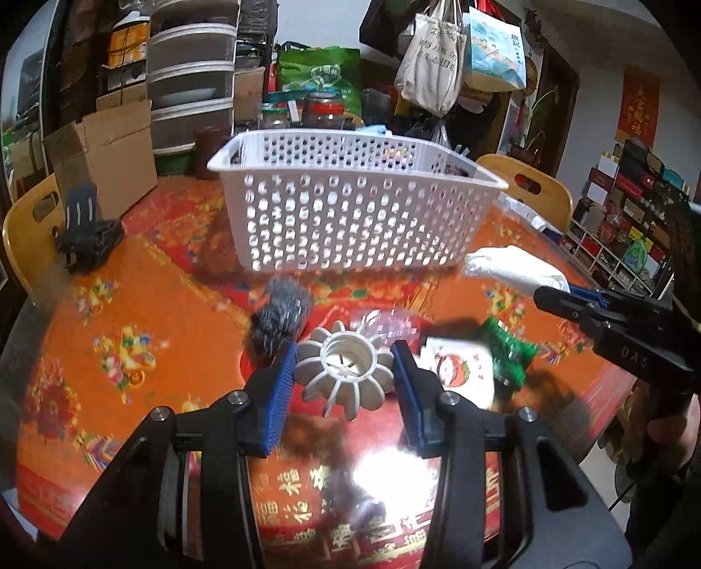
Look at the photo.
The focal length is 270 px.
Give me the range from the camera to pixel (253, 155). I need it in centimeters. Digits only. 33.8
Find the depth of pixel (447, 68). I need it in centimeters. Digits only. 66.7
What's the length of the vector from pixel (150, 332) to pixel (253, 155)? I need it in centimeters. Digits only. 26.7
What is the depth value of pixel (162, 321)? I need it in centimeters. Digits only. 20.7
how far past pixel (130, 373) is pixel (168, 301), depth-wise
I need it in centimeters. Digits only. 6.7
From where this photo was taken, how far away is pixel (150, 332)? I need it in centimeters. Digits only. 19.6
What depth does the camera see pixel (395, 477) at? I need it in centimeters. Digits only. 13.6
What is the Euclidean distance between pixel (130, 373) and pixel (168, 301)? I need it in centimeters. Digits only. 8.7
